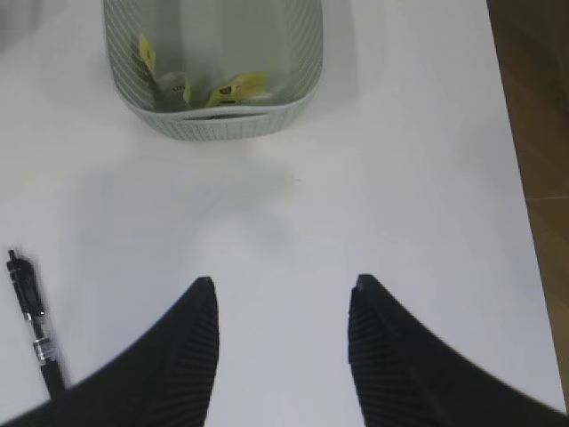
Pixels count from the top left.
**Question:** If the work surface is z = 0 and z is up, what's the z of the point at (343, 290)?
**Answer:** 0 inches

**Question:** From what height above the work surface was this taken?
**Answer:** 15 inches

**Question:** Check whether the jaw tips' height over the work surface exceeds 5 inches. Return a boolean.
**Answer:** true

